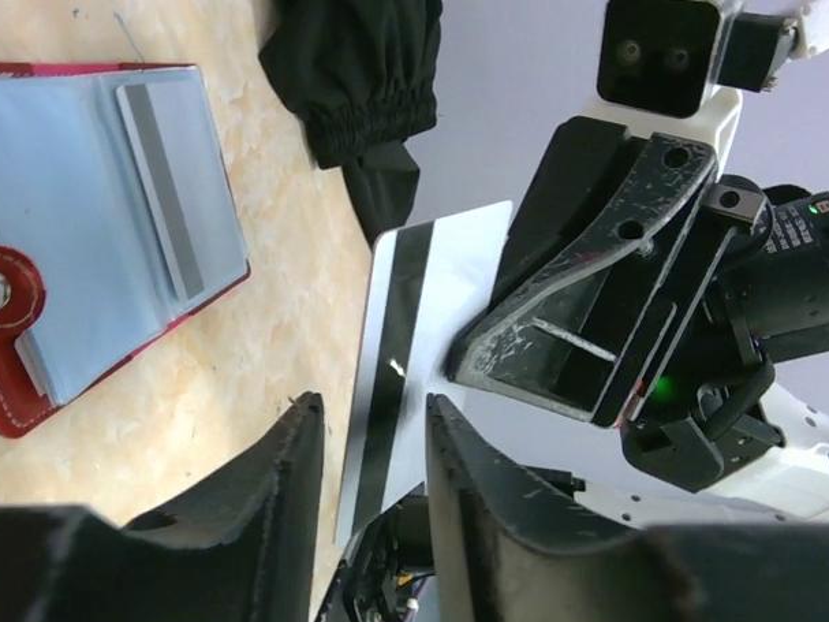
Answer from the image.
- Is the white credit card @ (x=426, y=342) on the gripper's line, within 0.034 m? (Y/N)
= Y
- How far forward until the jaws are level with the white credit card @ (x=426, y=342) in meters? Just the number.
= 0.010
